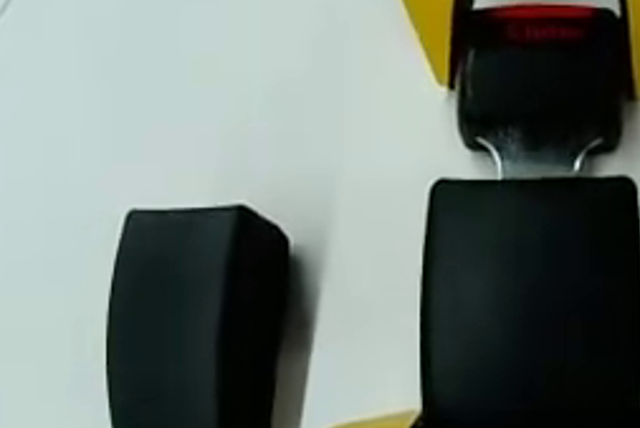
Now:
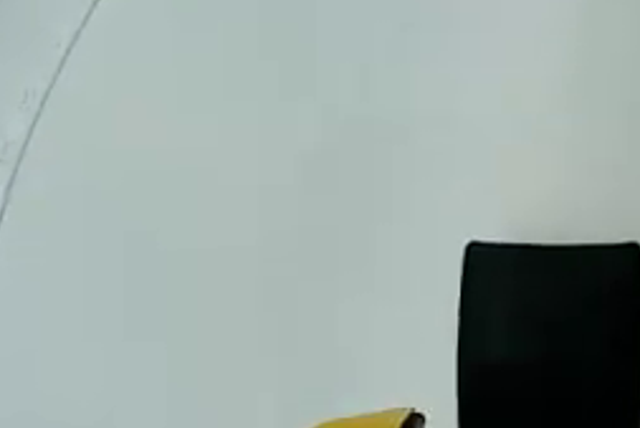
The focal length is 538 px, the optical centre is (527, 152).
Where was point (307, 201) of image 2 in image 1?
[75, 177]
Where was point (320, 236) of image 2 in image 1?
[77, 206]
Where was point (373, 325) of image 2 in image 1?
[97, 281]
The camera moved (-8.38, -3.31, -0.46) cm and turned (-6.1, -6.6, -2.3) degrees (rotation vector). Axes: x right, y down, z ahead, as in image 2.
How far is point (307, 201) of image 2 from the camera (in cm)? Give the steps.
Match in image 1: (75, 177)
Lens distortion: too large to triangulate
Depth by eye: about 18.7 cm
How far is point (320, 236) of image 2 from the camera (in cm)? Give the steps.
Match in image 1: (77, 206)
Lens distortion: too large to triangulate
Depth by eye: about 18.0 cm
